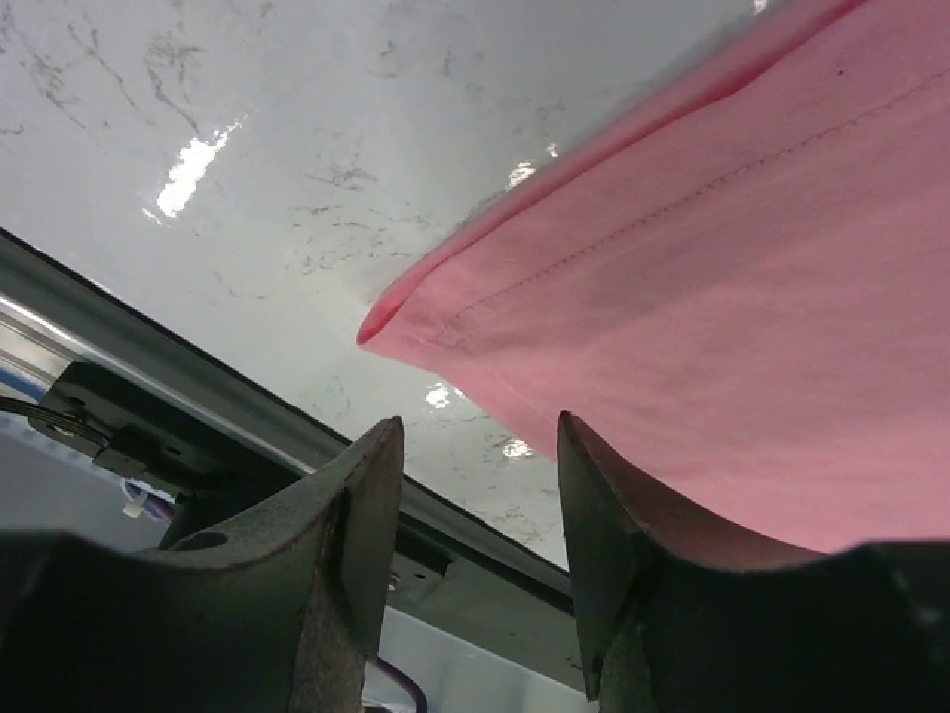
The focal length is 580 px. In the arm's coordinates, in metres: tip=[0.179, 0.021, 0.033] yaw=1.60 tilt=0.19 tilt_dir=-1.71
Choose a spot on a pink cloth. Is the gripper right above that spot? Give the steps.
Pink cloth: pixel (717, 282)
Where the gripper would land: (495, 354)
Offset right in the picture ≈ 0.051 m
Offset up in the picture ≈ 0.036 m
Picture right, in the arm's axes = (cos(yaw), sin(yaw)) = (cos(1.60), sin(1.60)) = (-0.029, 1.000)
Picture up, in the arm's axes = (-sin(yaw), cos(yaw)) = (-1.000, -0.029)
Move = offset right · picture right + offset up · picture up = 0.051 · (-0.029, 1.000) + 0.036 · (-1.000, -0.029) = (-0.037, 0.050) m
New position = tip + move = (0.179, 0.021) + (-0.037, 0.050) = (0.142, 0.071) m
Length of the move = √((-0.037)² + 0.050²) = 0.062 m
Lined up (within 0.02 m)? 0.062 ≥ 0.02, so no
